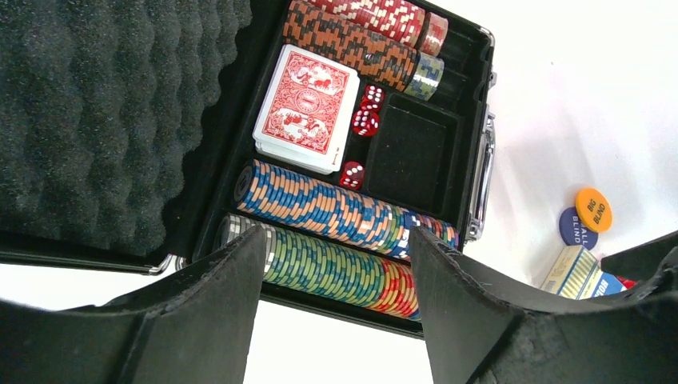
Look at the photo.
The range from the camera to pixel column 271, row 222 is 0.26 m.
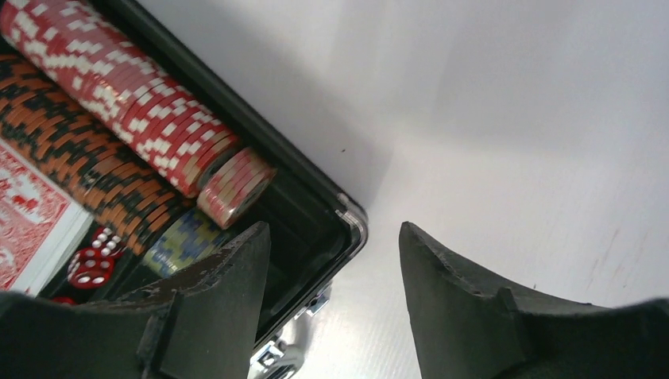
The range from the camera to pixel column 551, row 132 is 0.18 m.
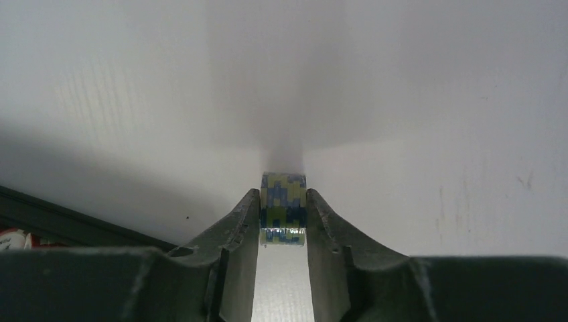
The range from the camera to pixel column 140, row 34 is 0.16 m.
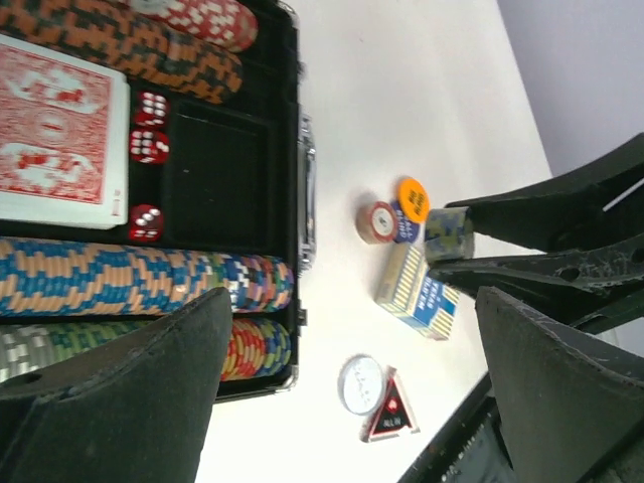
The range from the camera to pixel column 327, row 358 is 0.37 m.
